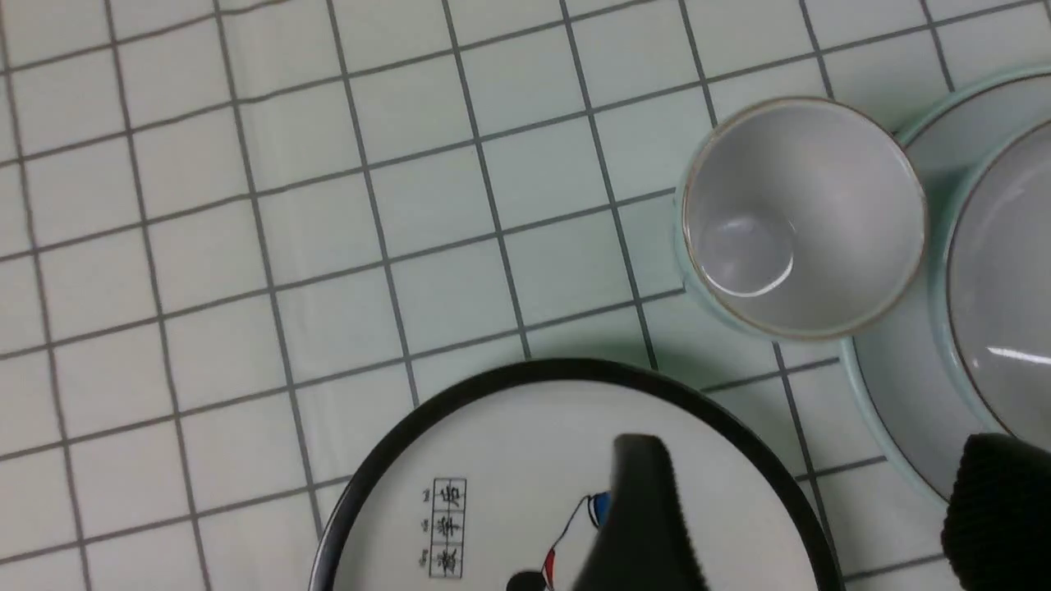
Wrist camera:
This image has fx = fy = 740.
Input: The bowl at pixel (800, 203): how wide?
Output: Roughly 7.3 cm.
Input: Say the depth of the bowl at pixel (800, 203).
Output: Roughly 28.9 cm.
